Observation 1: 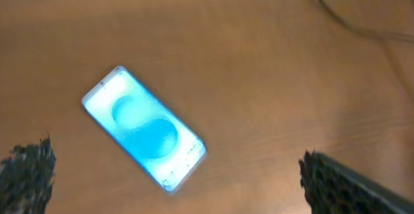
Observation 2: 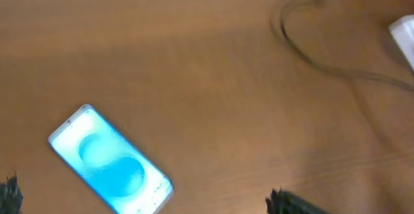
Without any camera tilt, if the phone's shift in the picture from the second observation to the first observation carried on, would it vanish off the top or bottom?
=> Top
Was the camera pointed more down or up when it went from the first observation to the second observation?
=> Up
